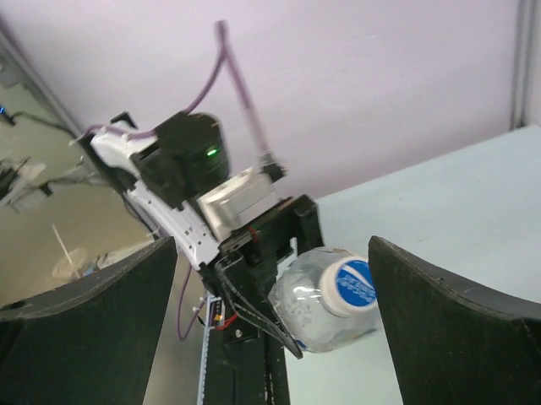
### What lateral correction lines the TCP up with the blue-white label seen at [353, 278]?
right 4.8 centimetres

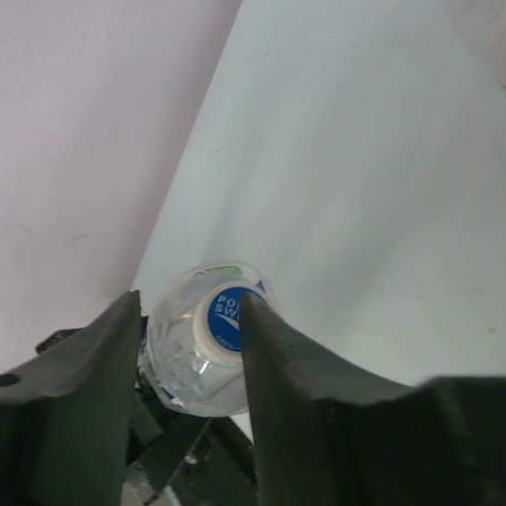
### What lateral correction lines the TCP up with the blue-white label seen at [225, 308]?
right 1.4 centimetres

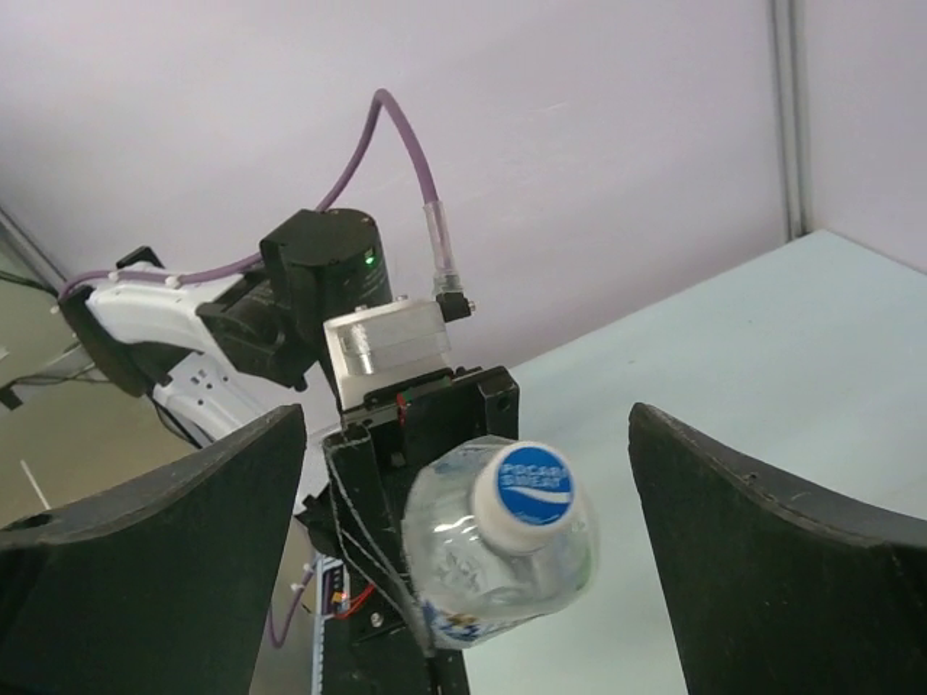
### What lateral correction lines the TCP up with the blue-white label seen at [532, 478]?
right 2.1 centimetres

